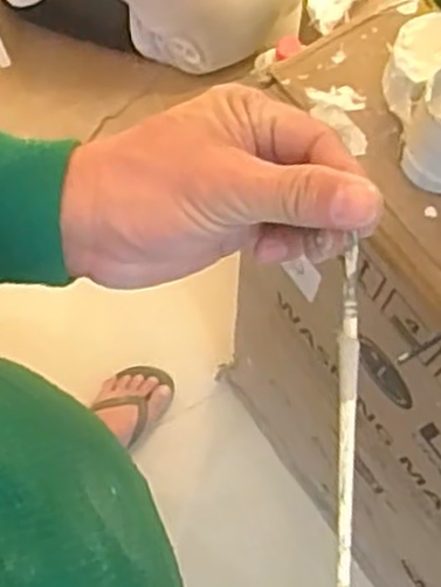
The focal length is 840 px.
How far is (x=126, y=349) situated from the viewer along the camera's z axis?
1.411 meters

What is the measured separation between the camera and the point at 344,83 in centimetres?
59.3

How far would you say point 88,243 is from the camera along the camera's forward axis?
34.8 centimetres

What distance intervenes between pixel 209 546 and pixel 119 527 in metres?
1.064

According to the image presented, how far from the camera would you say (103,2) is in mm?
1478

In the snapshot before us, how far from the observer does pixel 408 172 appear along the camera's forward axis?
0.559 meters

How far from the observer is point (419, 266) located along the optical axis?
0.551 metres

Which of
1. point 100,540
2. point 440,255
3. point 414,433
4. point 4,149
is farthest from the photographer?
point 414,433

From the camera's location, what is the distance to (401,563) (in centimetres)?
114.2

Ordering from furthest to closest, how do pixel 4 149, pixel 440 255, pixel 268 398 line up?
pixel 268 398
pixel 440 255
pixel 4 149

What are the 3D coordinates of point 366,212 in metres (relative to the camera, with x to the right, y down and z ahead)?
(0.055, -0.030, 0.314)

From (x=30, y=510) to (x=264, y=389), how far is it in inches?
38.86

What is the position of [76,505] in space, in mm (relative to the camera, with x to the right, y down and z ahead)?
(-53, 78, 306)

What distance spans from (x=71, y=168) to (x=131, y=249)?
41mm

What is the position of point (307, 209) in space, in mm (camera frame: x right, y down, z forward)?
(33, -32, 322)

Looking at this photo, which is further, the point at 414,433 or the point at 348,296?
the point at 414,433

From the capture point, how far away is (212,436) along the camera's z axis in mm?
1372

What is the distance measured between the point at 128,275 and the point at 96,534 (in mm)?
112

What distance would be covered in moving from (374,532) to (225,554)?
0.950ft

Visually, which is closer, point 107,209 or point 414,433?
point 107,209

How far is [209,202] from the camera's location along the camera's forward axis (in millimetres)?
329

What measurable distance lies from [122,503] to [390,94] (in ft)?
1.115
